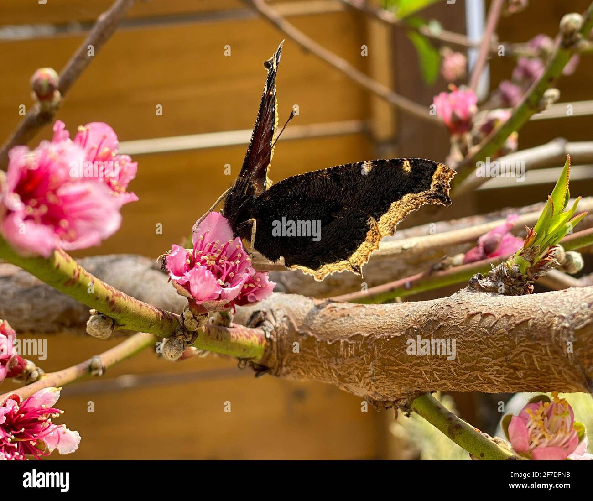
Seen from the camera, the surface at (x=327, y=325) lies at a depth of 7 in.
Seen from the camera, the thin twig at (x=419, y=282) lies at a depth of 8 in.
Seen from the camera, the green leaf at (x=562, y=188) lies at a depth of 6 in.
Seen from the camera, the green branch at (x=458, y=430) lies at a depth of 6 in.
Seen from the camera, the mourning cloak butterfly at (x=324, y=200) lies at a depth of 7 in.
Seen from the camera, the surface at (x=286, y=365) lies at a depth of 7 in.
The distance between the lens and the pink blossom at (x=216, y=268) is 6 in.
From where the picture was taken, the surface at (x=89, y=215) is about 5 in away.
